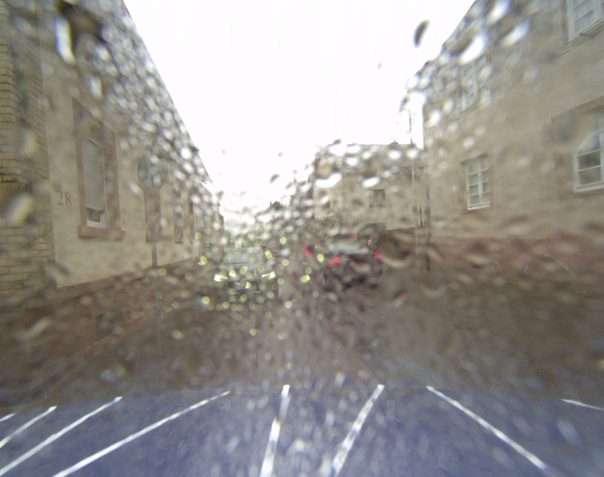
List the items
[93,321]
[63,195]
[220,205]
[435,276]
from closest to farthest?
[63,195] → [93,321] → [435,276] → [220,205]

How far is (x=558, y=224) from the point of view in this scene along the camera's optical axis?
6134 millimetres

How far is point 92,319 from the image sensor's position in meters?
4.14

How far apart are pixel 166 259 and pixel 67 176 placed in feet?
15.8

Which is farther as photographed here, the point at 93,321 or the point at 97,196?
the point at 97,196

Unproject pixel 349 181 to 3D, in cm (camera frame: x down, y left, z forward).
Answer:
(-421, -346, 2101)

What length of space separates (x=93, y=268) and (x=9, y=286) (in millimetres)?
1674

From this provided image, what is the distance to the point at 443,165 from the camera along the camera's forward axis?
31.6 ft

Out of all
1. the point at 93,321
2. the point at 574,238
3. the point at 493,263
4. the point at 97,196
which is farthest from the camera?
the point at 493,263

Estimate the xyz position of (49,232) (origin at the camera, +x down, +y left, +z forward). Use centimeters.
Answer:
(-8, 320, 337)

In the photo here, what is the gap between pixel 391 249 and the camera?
512 inches

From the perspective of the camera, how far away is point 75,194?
395 cm

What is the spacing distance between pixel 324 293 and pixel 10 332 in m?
7.13

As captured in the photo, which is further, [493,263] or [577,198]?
[493,263]

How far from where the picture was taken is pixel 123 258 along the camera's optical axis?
539 cm

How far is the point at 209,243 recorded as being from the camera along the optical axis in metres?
25.8

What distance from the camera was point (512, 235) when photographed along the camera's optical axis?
23.6ft

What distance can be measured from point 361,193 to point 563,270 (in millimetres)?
15699

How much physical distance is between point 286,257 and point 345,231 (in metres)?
8.16

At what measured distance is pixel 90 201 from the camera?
4635 mm

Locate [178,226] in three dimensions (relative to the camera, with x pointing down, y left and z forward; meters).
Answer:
(-0.44, 4.74, 10.42)

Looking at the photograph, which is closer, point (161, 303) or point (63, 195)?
point (63, 195)

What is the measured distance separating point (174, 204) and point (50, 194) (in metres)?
7.12
